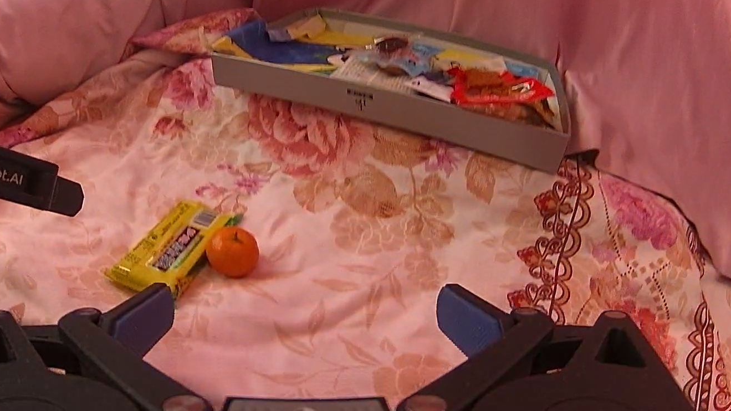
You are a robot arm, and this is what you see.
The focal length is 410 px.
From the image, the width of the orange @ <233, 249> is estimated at 3.7 centimeters.
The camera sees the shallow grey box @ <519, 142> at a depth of 30.0 centimeters.
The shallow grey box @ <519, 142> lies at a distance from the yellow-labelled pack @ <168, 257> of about 28.3 centimeters.
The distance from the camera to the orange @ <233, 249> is 27.3 centimeters.
